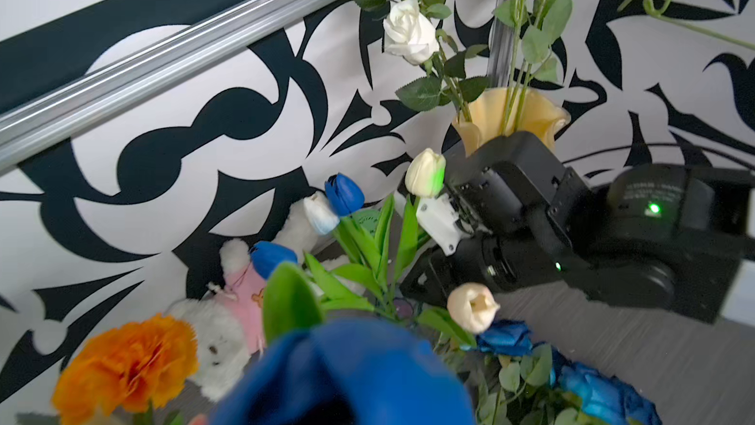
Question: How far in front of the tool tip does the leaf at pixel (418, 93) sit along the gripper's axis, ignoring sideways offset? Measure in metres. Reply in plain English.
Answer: Along the gripper's pointing direction, the leaf at pixel (418, 93) lies ahead of the fingertips by 0.308 metres.

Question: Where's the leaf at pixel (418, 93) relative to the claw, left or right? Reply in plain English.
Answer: To grasp the leaf at pixel (418, 93), the jaws have to slide right.

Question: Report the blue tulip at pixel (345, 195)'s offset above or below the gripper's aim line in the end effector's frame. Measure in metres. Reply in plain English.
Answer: The TCP, moving up or down in the gripper's own frame to center on the blue tulip at pixel (345, 195), needs to go 0.050 metres down.

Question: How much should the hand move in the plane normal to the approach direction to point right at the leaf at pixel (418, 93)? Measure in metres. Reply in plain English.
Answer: Aligning the claw with the leaf at pixel (418, 93) in gripper coordinates takes 0.078 metres right and 0.027 metres up.

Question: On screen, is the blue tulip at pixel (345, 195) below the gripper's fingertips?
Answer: No.

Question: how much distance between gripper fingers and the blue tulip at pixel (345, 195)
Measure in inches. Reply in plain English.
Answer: Measured at the fingertips, my distance to the blue tulip at pixel (345, 195) is 9.0 inches.

